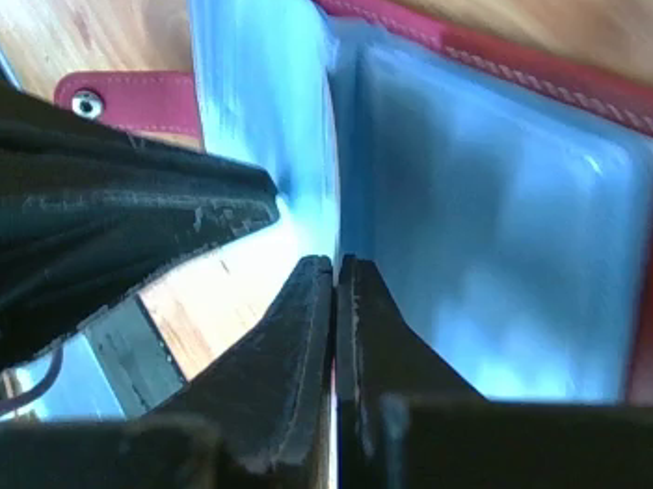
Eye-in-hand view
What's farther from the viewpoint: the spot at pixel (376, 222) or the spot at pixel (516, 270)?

Looks like the spot at pixel (376, 222).

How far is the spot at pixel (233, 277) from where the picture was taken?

I'd say 10.5in.

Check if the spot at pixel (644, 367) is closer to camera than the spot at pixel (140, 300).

Yes

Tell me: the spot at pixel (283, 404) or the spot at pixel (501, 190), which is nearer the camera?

The spot at pixel (283, 404).

